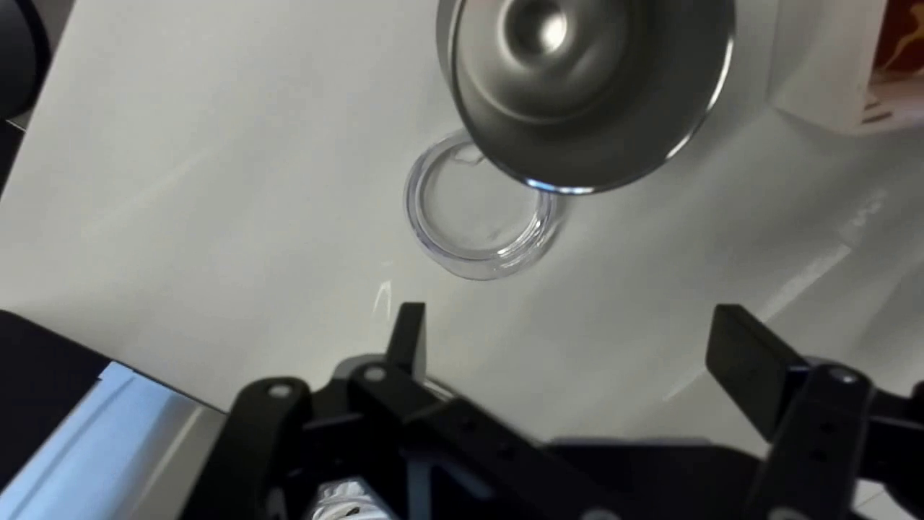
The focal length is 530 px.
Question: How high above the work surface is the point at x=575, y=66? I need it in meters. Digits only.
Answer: 0.025

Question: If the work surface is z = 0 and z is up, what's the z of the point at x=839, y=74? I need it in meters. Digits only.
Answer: 0.053

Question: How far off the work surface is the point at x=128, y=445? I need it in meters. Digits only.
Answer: 0.019

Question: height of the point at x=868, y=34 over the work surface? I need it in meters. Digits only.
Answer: 0.063

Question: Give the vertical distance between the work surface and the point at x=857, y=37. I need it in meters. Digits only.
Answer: 0.059

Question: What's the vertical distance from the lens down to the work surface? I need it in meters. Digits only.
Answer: 0.267

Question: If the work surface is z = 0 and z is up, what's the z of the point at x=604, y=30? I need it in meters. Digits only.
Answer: 0.026

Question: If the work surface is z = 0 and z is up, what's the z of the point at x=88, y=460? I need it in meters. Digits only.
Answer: 0.030

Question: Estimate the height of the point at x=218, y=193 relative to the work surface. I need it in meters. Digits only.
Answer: 0.000

